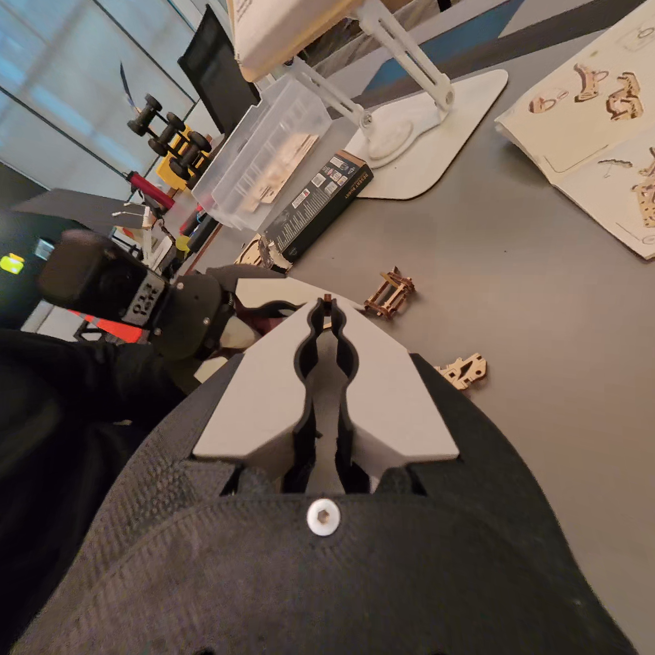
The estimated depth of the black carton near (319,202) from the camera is 367 mm.
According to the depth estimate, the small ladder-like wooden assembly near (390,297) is 255 mm from the camera.
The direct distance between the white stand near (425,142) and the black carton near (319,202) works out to 142 mm.
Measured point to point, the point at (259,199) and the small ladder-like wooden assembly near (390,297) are 397 mm apart.
